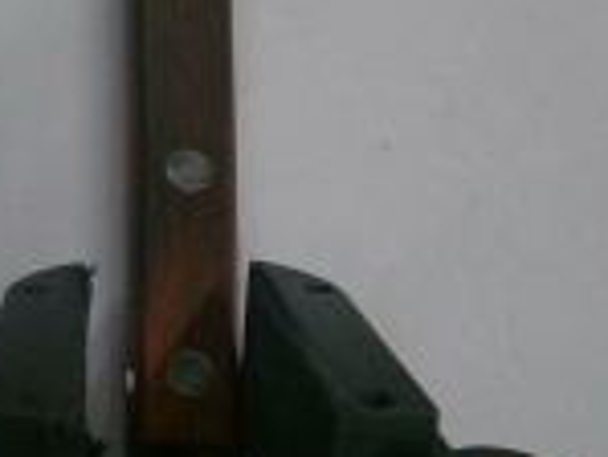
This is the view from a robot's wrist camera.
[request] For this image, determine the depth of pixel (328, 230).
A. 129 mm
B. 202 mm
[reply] A
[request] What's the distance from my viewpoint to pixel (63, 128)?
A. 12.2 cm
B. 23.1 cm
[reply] A
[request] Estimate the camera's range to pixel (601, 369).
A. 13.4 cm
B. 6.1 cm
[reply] A
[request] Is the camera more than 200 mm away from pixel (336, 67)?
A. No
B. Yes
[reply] A
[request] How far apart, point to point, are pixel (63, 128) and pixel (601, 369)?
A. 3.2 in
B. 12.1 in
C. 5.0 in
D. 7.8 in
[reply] A
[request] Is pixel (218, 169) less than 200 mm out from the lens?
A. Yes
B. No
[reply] A
